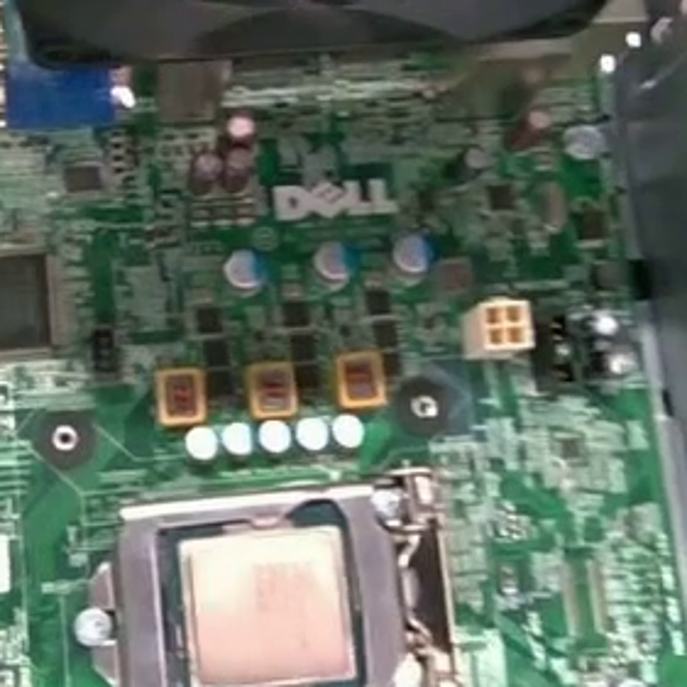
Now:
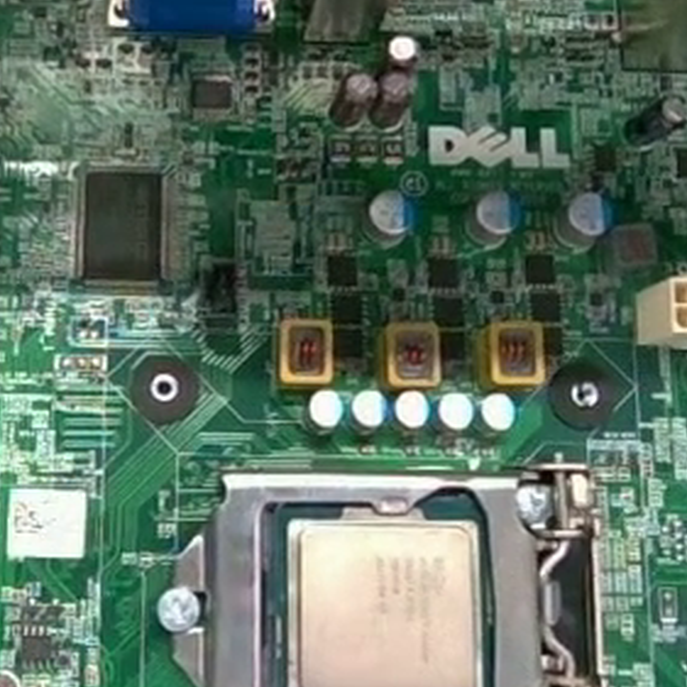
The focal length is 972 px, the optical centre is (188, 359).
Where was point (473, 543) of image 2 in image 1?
[336, 545]
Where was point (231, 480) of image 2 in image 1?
[127, 513]
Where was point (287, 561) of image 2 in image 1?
[180, 576]
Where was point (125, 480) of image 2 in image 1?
[39, 520]
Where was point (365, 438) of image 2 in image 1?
[241, 463]
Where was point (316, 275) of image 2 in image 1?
[187, 326]
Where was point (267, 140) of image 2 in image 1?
[136, 214]
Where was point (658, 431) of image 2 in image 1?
[489, 431]
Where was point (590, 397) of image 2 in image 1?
[429, 408]
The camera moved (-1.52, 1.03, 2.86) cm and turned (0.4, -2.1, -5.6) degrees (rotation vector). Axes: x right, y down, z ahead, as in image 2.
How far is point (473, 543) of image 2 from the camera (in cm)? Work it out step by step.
In image 1: (336, 545)
Lens distortion: small
With the camera's turn undone = (336, 545) rotated by (-0.4, 2.1, 5.6) degrees = (353, 569)
Parallax in x = 353 − 473 = -120 px
Pixels from centre = 353 − 188 = 165 px
Depth = (focal length × move right − pixels from centre × move ahead) / parallax = (972 × (-1.52) − 165 × 2.86) / (-120) = (-1477.44 − 471.9) / (-120) = -1949.34 / (-120) = 16.2 cm
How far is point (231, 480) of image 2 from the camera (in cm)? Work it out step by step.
In image 1: (127, 513)
Lens distortion: small
With the camera's turn undone = (127, 513) rotated by (-0.4, 2.1, 5.6) degrees = (148, 515)
Parallax in x = 148 − 231 = -83 px
Pixels from centre = 148 − 188 = -40 px
Depth = (focal length × move right − pixels from centre × move ahead) / parallax = (972 × (-1.52) − (-40) × 2.86) / (-83) = (-1477.44 − (-114.4)) / (-83) = -1363.04 / (-83) = 16.4 cm
